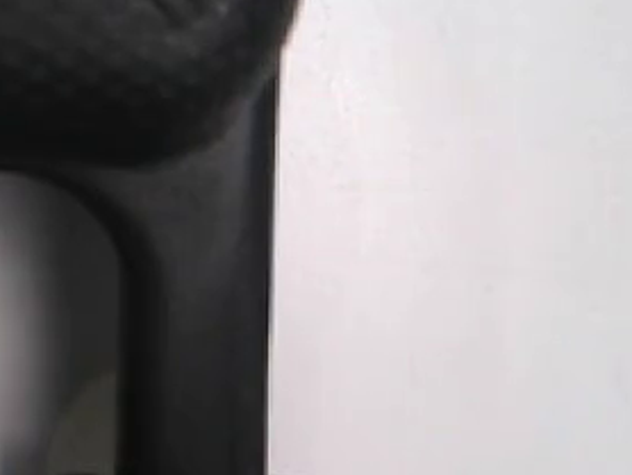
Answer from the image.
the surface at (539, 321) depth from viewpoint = 15 centimetres
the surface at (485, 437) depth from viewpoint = 15 centimetres
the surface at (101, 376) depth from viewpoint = 14 centimetres
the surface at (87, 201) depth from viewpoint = 10 centimetres
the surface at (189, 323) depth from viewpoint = 10 centimetres
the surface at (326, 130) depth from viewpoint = 14 centimetres
